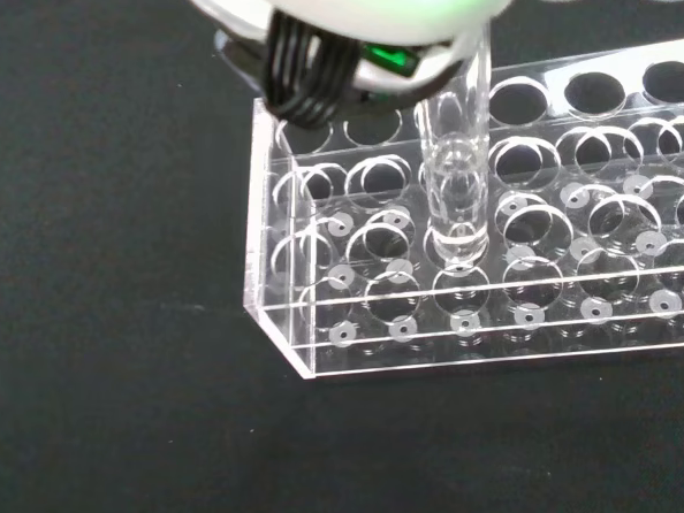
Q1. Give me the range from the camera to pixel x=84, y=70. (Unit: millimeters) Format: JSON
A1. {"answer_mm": 368}

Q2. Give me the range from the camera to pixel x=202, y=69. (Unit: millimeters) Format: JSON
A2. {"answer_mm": 354}

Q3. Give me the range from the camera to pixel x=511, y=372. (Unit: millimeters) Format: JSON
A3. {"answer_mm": 259}

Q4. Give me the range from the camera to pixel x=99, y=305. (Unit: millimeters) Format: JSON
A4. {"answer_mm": 305}

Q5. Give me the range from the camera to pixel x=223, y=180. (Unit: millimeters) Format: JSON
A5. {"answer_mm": 321}

